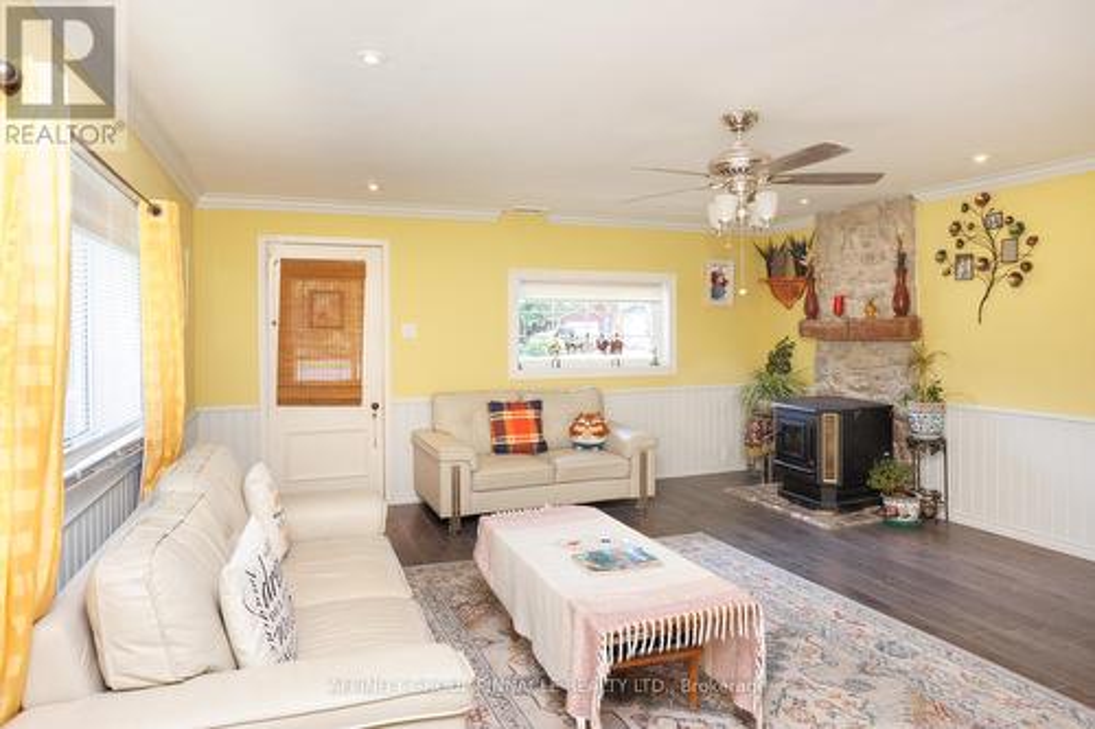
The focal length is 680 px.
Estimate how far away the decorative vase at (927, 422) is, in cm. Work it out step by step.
Opposite edges: (907, 420), (945, 420)
Real span ≈ 28.3 cm
Span in pixels = 945 - 907 = 38 px
Depth = focal length × real span / span in pixels = 680 × 28.3 / 38 = 506.4 cm
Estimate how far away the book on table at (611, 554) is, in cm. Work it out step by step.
Opposite edges: (573, 556), (656, 556)
Real span ≈ 35.6 cm
Span in pixels = 656 - 573 = 83 px
Depth = focal length × real span / span in pixels = 680 × 35.6 / 83 = 291.7 cm
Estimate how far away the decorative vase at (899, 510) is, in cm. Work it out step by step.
Opposite edges: (883, 509), (921, 509)
Real span ≈ 27.3 cm
Span in pixels = 921 - 883 = 38 px
Depth = focal length × real span / span in pixels = 680 × 27.3 / 38 = 488.5 cm
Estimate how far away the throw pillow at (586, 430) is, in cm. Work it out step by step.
Opposite edges: (569, 430), (609, 430)
Real span ≈ 32.8 cm
Span in pixels = 609 - 569 = 40 px
Depth = focal length × real span / span in pixels = 680 × 32.8 / 40 = 557.6 cm
